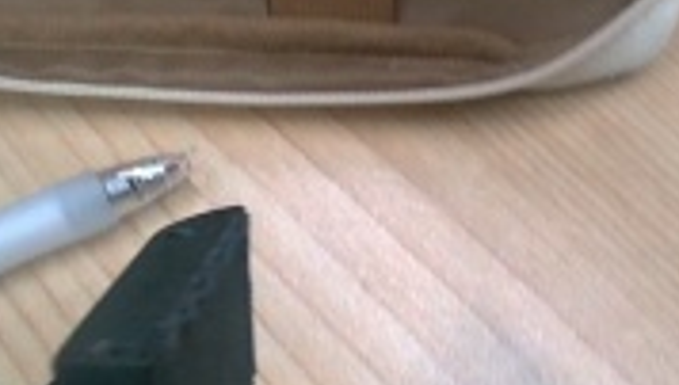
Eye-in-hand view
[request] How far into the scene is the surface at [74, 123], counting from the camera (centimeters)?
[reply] 17.4 centimeters
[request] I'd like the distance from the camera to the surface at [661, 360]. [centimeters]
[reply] 13.5 centimeters
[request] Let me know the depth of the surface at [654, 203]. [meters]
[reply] 0.151 meters
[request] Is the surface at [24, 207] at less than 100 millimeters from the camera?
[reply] No
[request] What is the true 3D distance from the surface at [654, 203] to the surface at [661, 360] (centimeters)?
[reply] 3.1 centimeters
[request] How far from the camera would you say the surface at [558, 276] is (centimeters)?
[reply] 14.5 centimeters
